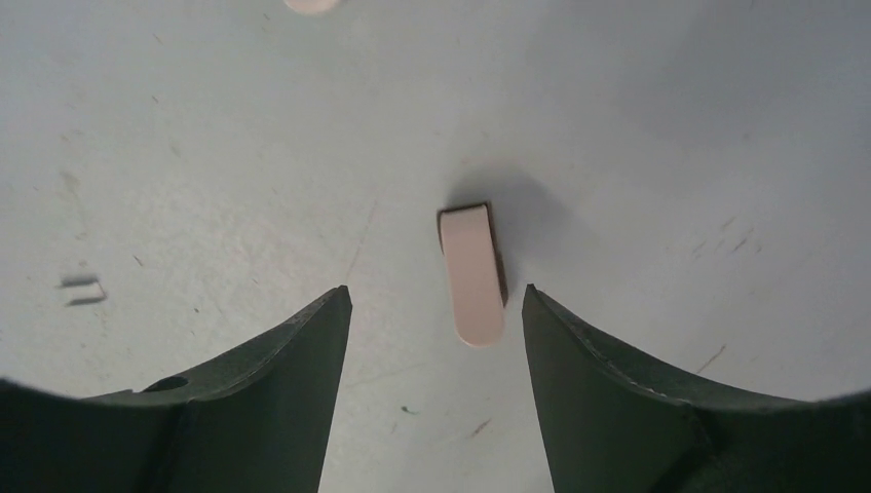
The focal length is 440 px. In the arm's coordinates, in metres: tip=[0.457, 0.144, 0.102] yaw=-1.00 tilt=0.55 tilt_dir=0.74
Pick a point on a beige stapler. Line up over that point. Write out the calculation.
Beige stapler: pixel (472, 272)
Going straight down, the gripper lands at: (447, 242)
Gap right in the image ≈ 0.011 m
Gap up in the image ≈ -0.011 m
Image right, in the arm's axes = (cos(yaw), sin(yaw)) = (cos(-1.00), sin(-1.00)) = (0.540, -0.841)
Image up, in the arm's axes = (-sin(yaw), cos(yaw)) = (0.841, 0.540)
Move = gap right · image right + gap up · image up = 0.011 · (0.540, -0.841) + (-0.011) · (0.841, 0.540) = (-0.003, -0.015) m
Goal = tip + move = (0.457, 0.144) + (-0.003, -0.015) = (0.454, 0.129) m
Length of the move = √((-0.003)² + (-0.015)²) = 0.015 m
Lined up to begin with (within 0.02 m)? 0.015 < 0.02, so yes
